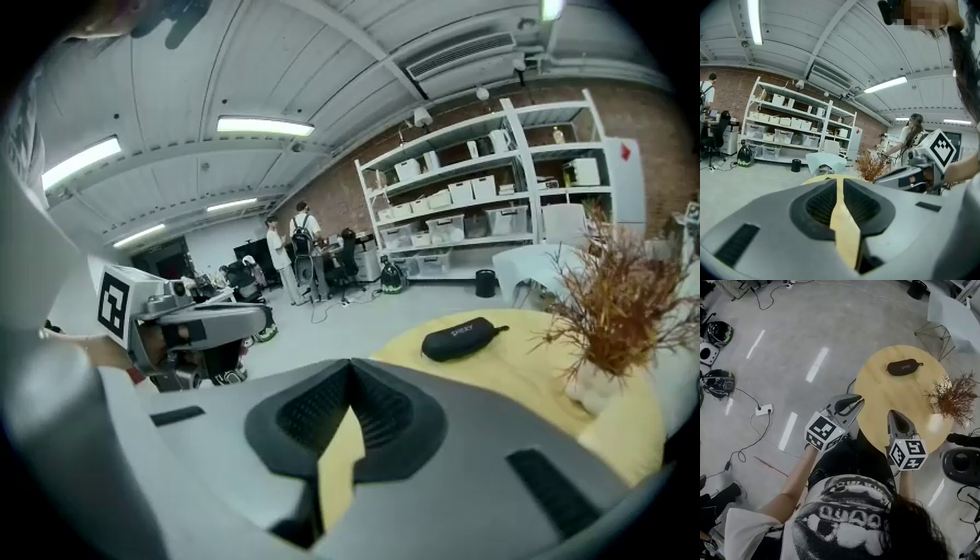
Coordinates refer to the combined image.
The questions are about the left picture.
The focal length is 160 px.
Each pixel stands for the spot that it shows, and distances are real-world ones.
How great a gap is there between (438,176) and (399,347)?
2.112 metres

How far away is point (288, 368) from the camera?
1.400m

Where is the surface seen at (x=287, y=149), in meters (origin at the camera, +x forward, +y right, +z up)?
(2.264, -1.032, 2.075)

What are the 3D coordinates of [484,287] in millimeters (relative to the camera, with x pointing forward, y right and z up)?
(1442, 1403, -124)

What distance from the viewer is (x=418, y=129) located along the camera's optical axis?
5.992 feet

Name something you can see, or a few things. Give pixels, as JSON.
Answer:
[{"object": "glasses case", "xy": [465, 338]}]

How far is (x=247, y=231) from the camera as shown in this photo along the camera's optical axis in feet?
14.831

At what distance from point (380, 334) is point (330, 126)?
314.8cm

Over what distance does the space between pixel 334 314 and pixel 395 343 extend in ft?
6.116

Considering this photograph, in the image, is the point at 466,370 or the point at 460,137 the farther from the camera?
the point at 460,137

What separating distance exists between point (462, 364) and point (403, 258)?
78.41 inches

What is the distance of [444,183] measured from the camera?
194.7 centimetres

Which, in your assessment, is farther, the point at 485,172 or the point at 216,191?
the point at 216,191

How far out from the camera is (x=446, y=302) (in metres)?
1.664

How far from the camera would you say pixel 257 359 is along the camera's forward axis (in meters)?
1.612

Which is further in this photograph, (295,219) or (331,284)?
(331,284)

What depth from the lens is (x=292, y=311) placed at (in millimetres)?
2698

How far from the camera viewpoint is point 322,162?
3.127m
